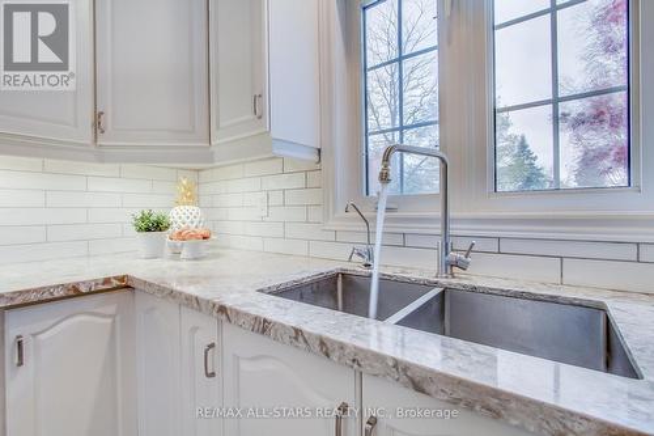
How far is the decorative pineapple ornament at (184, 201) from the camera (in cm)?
170.9
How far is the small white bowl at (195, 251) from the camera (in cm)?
152.7
